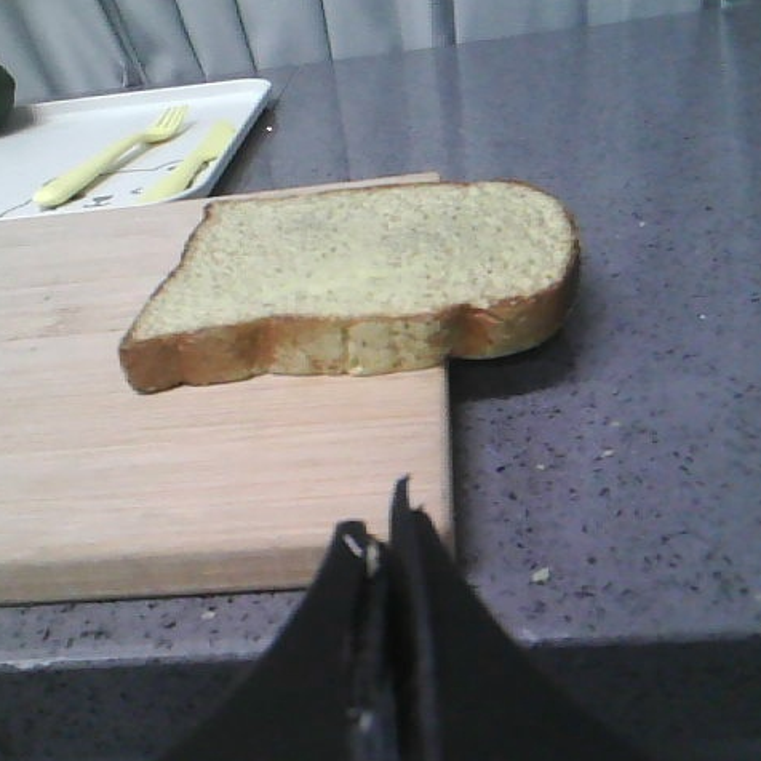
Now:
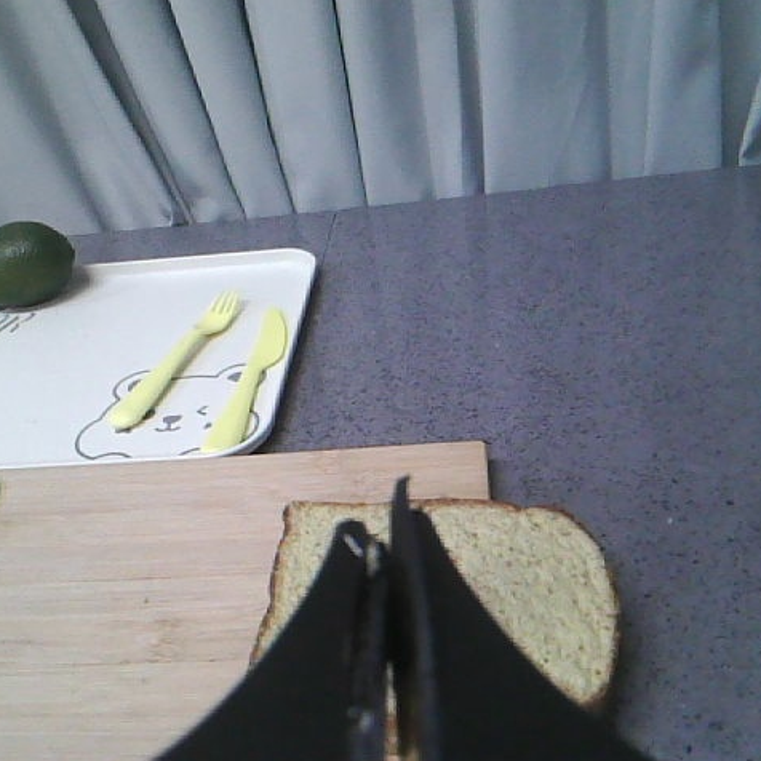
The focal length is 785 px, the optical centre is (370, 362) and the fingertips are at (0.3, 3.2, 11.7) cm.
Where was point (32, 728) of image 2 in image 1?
out of view
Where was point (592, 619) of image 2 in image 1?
[545, 244]
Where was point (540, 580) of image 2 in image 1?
[488, 224]
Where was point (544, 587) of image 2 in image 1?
[492, 228]
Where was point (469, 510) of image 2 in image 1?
[413, 190]
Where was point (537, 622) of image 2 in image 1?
[482, 249]
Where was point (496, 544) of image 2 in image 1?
[441, 207]
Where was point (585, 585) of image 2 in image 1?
[539, 225]
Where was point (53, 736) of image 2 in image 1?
out of view
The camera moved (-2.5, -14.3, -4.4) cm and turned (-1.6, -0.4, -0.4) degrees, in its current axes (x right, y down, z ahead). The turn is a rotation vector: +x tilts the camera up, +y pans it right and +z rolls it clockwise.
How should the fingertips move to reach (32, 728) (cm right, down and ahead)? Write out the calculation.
Same point in image 1: out of view, so can't triangulate
Estimated depth ~ 31.4 cm
Right of the camera ~ -13.4 cm
Down from the camera ~ 14.5 cm
Offset = (right, down, depth) - fingertips = (-13.4, 14.5, 31.4) - (0.3, 3.2, 11.7) = (-13.7, 11.3, 19.7) cm
Is that point where the fingertips would close? no
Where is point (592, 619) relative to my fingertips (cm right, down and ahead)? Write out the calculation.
Same point in image 1: (545, 244)
Lens distortion: small
Corrected for the turn = (545, 244) rotated by (1.6, 0.4, 0.4) degrees = (552, 223)
Shift in y = 223 - 619 = -396 px
Pixels from centre = 223 - 362 = -139 px
Depth = (focal length * move down - pixels from centre * move ahead) / shift = (785 * (-14.3) - (-139) * (-4.4)) / (-396) = (-11225.5 - 611.6) / (-396) = -11837.1 / (-396) = 29.9 cm
Right of the camera = (x - centre x) * depth / focal length = (592 - 370) * 29.9 / 785 = 8.5 cm
Down from the camera = (y - centre y) * depth / focal length = (619 - 362) * 29.9 / 785 = 9.8 cm
Offset = (right, down, depth) - fingertips = (8.5, 9.8, 29.9) - (0.3, 3.2, 11.7) = (8.2, 6.6, 18.2) cm
Is that point where the fingertips would close? no
